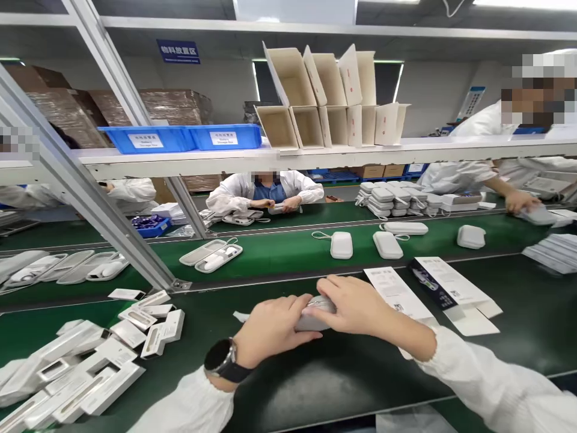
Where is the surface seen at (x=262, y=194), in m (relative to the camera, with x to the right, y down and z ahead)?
(-0.143, -0.165, 1.097)

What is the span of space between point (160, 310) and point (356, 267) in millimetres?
592

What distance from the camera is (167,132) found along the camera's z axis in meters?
0.374

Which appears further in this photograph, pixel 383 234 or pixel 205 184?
pixel 205 184

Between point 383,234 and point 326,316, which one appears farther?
point 383,234

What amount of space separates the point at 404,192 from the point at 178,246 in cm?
113.5

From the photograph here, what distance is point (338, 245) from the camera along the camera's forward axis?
28.01 inches

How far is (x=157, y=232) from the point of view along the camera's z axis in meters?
0.937

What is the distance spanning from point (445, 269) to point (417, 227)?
336 millimetres

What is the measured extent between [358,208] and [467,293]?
30.39 inches

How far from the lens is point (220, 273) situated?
675 millimetres

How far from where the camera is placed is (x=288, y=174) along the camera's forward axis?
1.061 metres

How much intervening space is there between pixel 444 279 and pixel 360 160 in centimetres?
50.3

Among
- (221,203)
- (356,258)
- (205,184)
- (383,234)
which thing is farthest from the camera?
(205,184)

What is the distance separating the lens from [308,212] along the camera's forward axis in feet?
4.146

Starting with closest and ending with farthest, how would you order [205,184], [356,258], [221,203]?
[356,258] < [221,203] < [205,184]

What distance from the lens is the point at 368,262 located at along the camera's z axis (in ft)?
2.152

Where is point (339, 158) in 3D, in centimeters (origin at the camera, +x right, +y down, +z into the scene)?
(11.3, -16.8, 39.9)

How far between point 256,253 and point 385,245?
508mm

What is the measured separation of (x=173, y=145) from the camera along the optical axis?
0.387 metres

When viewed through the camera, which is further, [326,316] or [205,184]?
[205,184]

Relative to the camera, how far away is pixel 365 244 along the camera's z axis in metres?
0.752

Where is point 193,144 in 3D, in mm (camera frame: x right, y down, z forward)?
(-190, -193, 398)
